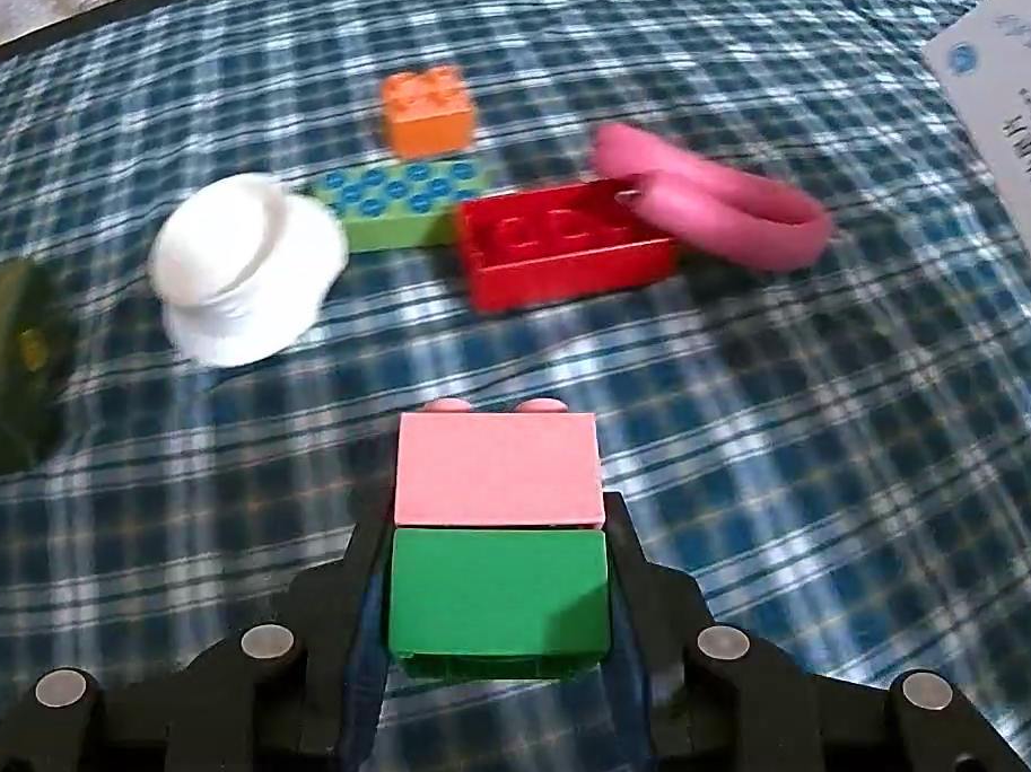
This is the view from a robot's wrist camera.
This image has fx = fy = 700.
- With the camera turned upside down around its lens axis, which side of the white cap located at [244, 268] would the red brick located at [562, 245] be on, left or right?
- Left.
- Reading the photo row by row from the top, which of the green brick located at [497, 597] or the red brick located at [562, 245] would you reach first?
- The red brick.
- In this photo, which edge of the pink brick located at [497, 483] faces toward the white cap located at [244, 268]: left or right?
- Left.
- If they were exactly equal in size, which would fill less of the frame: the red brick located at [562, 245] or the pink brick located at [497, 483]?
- The red brick.
